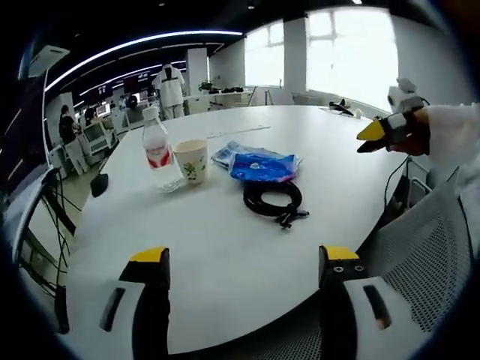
Query: Along its longest axis, how long is the blue plastic packet at pixel (252, 166)? A rough figure will do. Spell it out.
Result: Thirteen centimetres.
Query: Find which of the blue plastic packet at pixel (252, 166) and the paper cup at pixel (190, 153) lies farther from the camera.
Result: The blue plastic packet.
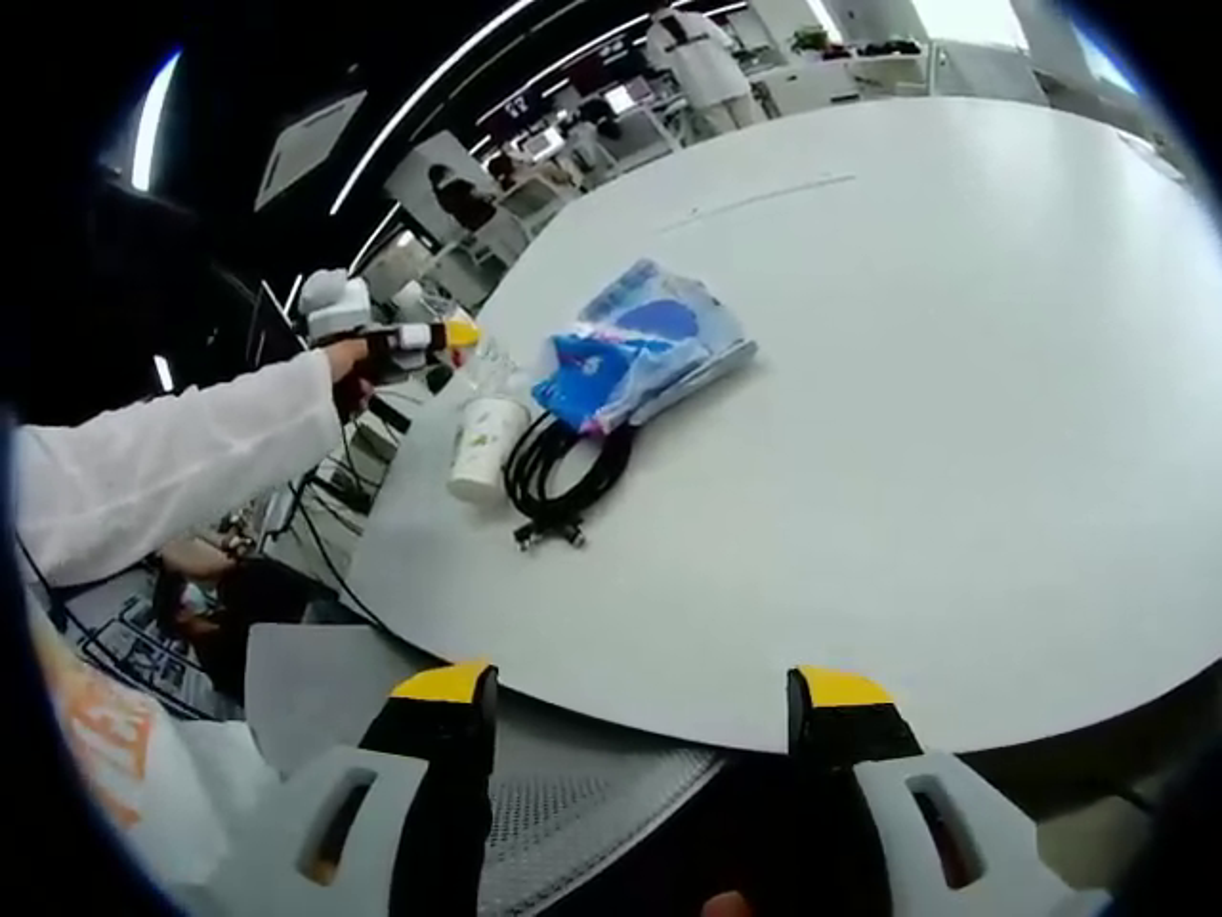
Query: Along its longest axis, how long is the paper cup at pixel (493, 421)? A rough figure will do. Spell it out.
Result: Nine centimetres.
